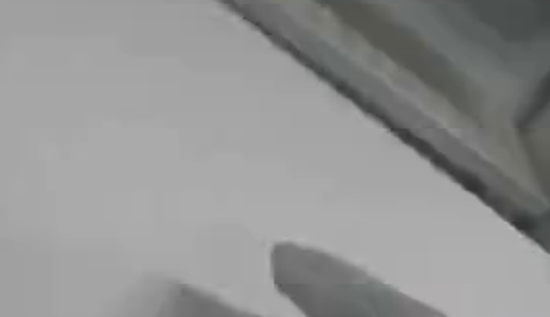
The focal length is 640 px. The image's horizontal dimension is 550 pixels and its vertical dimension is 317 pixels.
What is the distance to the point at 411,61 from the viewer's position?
115.4 centimetres

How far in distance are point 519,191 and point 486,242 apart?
461mm

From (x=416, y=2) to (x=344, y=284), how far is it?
995 mm

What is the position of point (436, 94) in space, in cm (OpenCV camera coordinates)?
(28.2, -11.3, 110.1)

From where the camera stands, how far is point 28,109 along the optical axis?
0.336 m

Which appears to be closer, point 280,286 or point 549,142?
point 280,286

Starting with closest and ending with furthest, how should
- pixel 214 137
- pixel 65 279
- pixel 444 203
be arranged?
pixel 65 279 < pixel 214 137 < pixel 444 203

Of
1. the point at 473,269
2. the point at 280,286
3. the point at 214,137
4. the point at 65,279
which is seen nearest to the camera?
the point at 65,279

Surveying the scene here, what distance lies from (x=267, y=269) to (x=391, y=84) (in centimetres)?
68.3

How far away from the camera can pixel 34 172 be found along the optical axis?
30.5 centimetres

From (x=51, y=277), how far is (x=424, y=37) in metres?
1.127

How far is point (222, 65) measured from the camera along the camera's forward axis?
1.662 feet

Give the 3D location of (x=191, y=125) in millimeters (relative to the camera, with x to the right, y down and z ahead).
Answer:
(-48, -19, 412)

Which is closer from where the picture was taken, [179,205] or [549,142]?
[179,205]

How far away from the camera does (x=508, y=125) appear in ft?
4.075

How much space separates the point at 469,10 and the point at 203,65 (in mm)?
905

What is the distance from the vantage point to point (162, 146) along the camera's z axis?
1.235ft

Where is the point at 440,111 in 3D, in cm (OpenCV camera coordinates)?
(27.3, -7.8, 104.1)

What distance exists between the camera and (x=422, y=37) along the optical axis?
4.205 ft

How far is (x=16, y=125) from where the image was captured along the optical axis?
0.323 metres

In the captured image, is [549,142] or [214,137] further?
[549,142]

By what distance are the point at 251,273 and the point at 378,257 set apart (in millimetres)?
118

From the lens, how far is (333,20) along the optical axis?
3.414 ft
